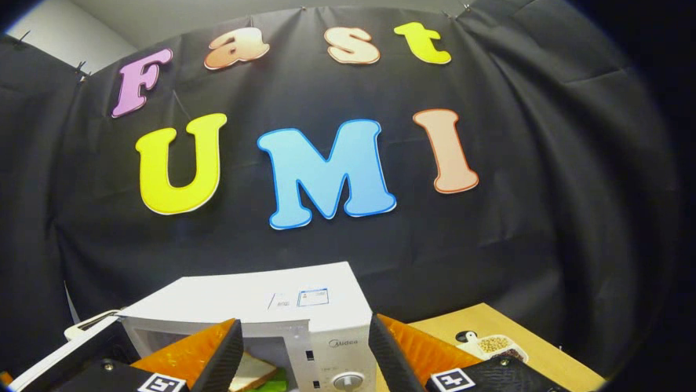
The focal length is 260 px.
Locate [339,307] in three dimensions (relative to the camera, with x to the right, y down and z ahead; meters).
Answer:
(-0.006, 0.157, 0.287)

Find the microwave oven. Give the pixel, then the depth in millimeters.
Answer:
[278,321], 247 millimeters

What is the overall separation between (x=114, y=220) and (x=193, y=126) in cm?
43.6

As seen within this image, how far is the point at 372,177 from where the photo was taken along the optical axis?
69.1 cm

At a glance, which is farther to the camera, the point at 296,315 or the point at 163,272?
the point at 163,272

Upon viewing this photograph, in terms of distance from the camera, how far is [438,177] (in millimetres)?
717

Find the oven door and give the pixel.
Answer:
(58, 357)

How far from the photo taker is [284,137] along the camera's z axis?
2.214ft

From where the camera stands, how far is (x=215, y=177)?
0.62 m

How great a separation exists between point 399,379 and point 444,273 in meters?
0.66

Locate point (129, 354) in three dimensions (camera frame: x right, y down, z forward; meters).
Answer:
(-0.318, 0.270, 0.195)

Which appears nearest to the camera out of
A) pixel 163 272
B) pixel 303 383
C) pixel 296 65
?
pixel 303 383

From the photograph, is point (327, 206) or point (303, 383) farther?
point (327, 206)

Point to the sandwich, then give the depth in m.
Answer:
(254, 380), 0.289 m

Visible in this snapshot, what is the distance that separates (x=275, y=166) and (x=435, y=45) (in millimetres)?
845

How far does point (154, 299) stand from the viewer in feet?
0.99

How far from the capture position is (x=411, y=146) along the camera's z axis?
72.2 centimetres

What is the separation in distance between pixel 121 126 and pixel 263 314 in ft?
2.91

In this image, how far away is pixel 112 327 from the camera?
7.51 inches

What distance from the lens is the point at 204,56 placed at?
2.251ft
